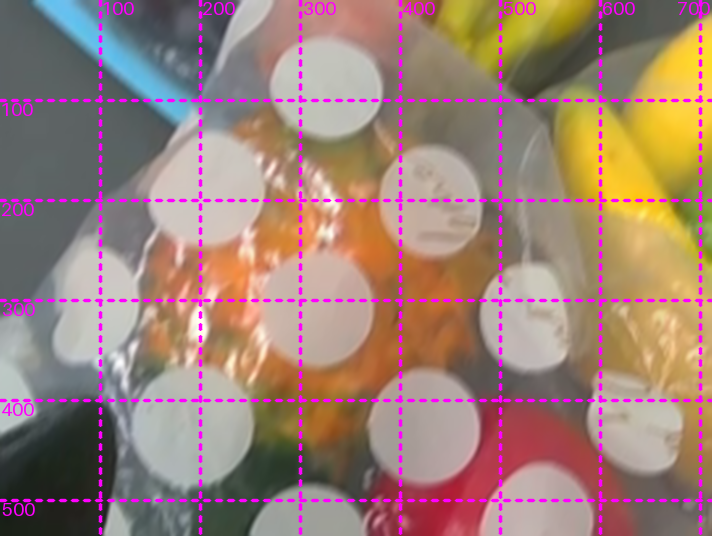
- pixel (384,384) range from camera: 26.3 cm
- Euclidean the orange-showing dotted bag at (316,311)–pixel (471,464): 5.5 cm
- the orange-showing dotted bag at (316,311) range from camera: 26.7 cm
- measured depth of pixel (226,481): 25.8 cm
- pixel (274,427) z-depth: 26.0 cm
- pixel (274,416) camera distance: 26.0 cm
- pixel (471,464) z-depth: 25.5 cm
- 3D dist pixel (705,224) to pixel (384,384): 11.6 cm
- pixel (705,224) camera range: 30.7 cm
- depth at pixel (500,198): 27.5 cm
